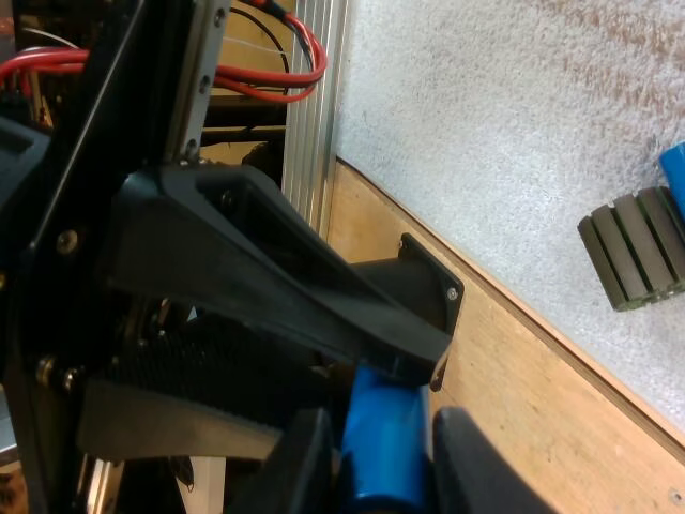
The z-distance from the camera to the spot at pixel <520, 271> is thirty-eight centimetres.
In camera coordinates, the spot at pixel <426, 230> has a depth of forty-six centimetres.
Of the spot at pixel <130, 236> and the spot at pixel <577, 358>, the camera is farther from the spot at pixel <577, 358>.
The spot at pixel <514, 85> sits thirty-six centimetres from the camera.
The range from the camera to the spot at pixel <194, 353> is sixteen centimetres.
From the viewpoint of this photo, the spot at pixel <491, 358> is forty-one centimetres away.
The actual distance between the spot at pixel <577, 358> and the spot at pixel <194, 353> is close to twenty-five centimetres.
